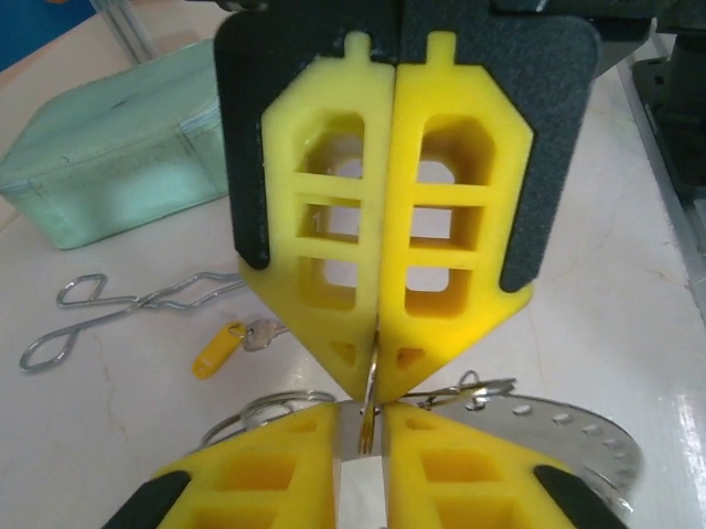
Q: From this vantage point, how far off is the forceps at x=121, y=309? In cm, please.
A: 37.6cm
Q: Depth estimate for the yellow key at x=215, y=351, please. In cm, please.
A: 31.3cm
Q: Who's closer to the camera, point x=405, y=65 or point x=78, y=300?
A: point x=405, y=65
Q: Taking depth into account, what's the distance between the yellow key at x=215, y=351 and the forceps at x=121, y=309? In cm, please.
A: 12.2cm
